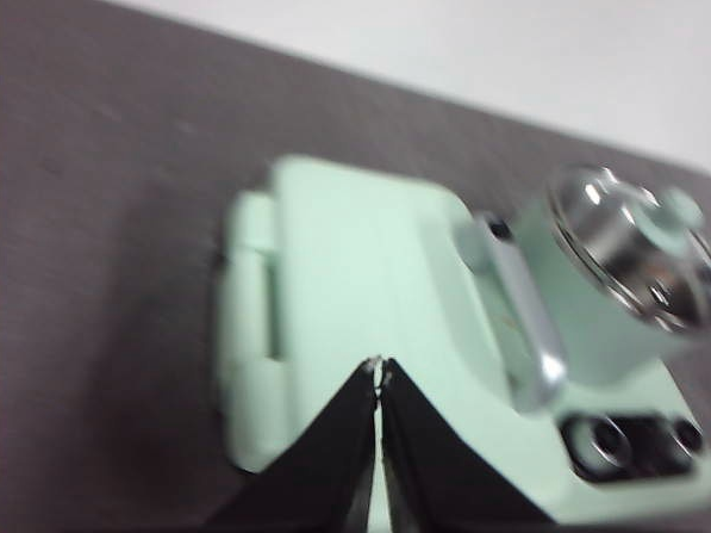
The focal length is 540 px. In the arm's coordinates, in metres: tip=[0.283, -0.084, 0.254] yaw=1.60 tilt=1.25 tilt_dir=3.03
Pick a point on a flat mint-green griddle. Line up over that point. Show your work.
Flat mint-green griddle: pixel (347, 284)
Where the gripper would land: below the image
Offset right in the image ≈ 0.031 m
Offset up in the image ≈ 0.163 m
Image right, in the arm's axes = (cos(yaw), sin(yaw)) = (cos(1.60), sin(1.60)) = (-0.029, 1.000)
Image up, in the arm's axes = (-sin(yaw), cos(yaw)) = (-1.000, -0.029)
Move = offset right × image right + offset up × image up = 0.031 × (-0.029, 1.000) + 0.163 × (-1.000, -0.029) = (-0.164, 0.026) m
New position = tip + move = (0.283, -0.084) + (-0.164, 0.026) = (0.119, -0.058) m
Distance to move = √((-0.164)² + 0.026²) = 0.166 m
Lined up to begin with (within 0.02 m)? 0.166 ≥ 0.02, so no
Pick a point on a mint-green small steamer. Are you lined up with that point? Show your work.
Mint-green small steamer: pixel (584, 307)
Where the gripper would land: below the image
Offset right in the image ≈ 0.188 m
Offset up in the image ≈ 0.176 m
Image right, in the arm's axes = (cos(yaw), sin(yaw)) = (cos(1.60), sin(1.60)) = (-0.029, 1.000)
Image up, in the arm's axes = (-sin(yaw), cos(yaw)) = (-1.000, -0.029)
Move = offset right × image right + offset up × image up = 0.188 × (-0.029, 1.000) + 0.176 × (-1.000, -0.029) = (-0.181, 0.183) m
New position = tip + move = (0.283, -0.084) + (-0.181, 0.183) = (0.102, 0.099) m
Distance to move = √((-0.181)² + 0.183²) = 0.257 m
Lined up (within 0.02 m)? 0.257 ≥ 0.02, so no
